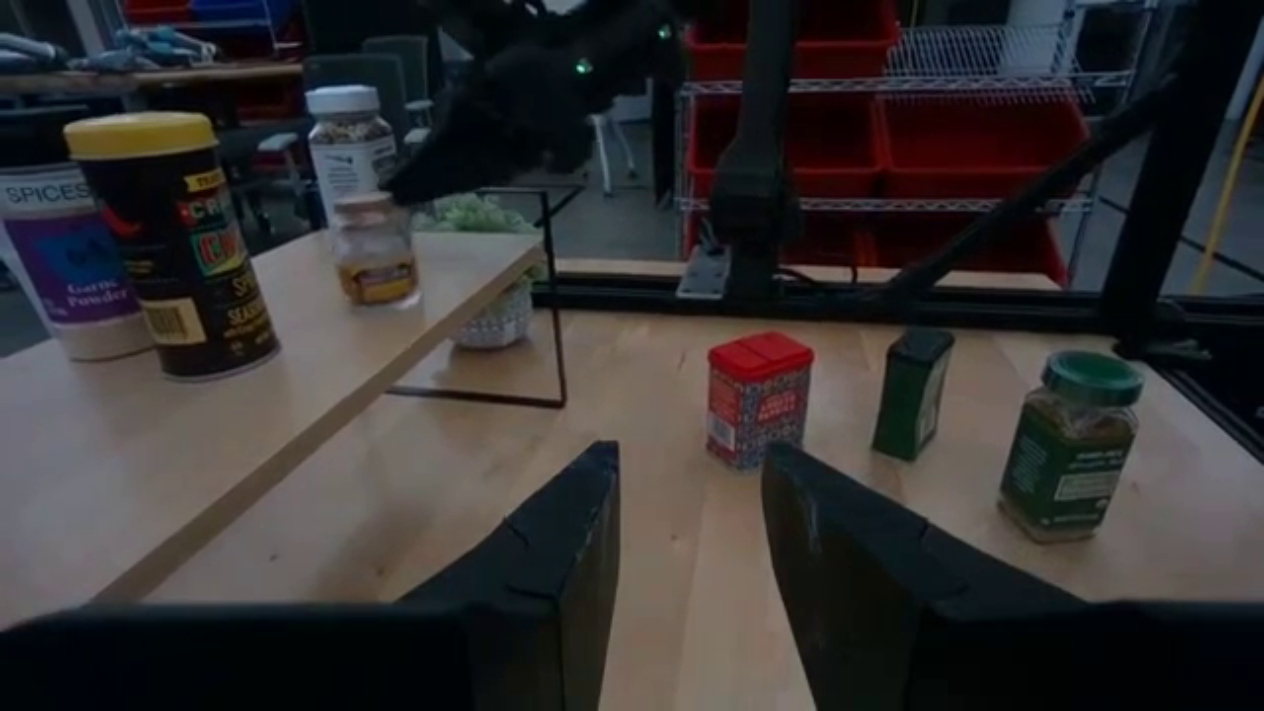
Would a 60 mm slot accommodate the tan-lidded jar at 376,257 widthwise? -> yep
How long is the tan-lidded jar at 376,257 please? Use millimetres. Roughly is fine. -> around 58 mm
The tan-lidded jar at 376,257 and the white jar at 352,137: which of them is farther from the lens? -> the white jar
